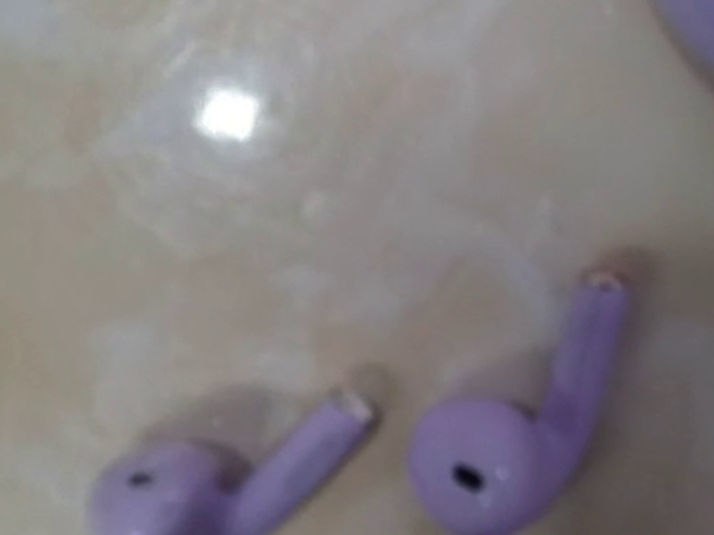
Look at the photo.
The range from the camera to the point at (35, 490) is 10.7 centimetres.
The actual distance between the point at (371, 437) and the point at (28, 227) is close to 4.9 centimetres.
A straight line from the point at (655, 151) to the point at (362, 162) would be 3.4 centimetres long.
